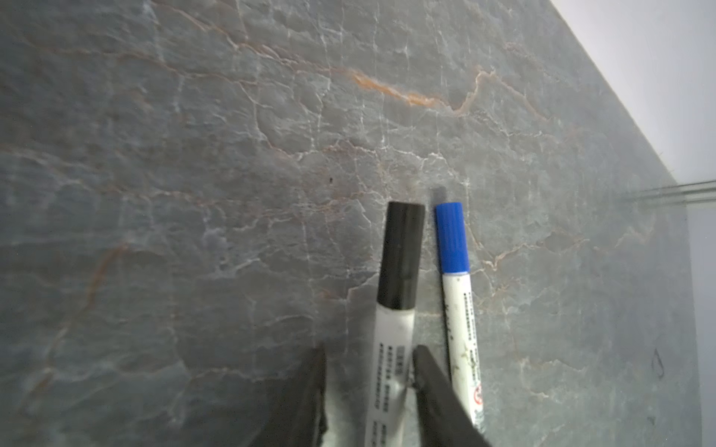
Fingertips to the white pen seen at <448, 211>, what's the distance? -> 8.1 centimetres
